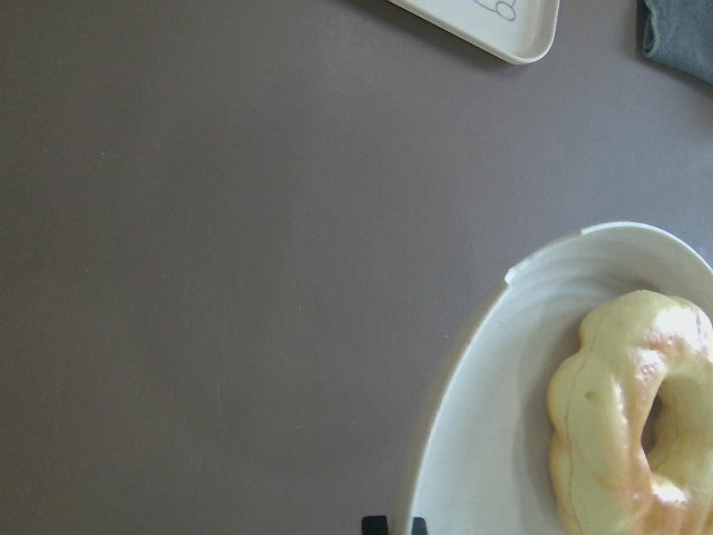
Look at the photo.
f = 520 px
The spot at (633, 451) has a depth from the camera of 16.3cm.
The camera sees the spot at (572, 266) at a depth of 18.0cm.
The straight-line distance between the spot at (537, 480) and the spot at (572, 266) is 7.5cm.
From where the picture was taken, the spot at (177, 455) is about 26.6cm away.
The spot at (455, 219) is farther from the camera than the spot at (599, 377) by 19.2cm.
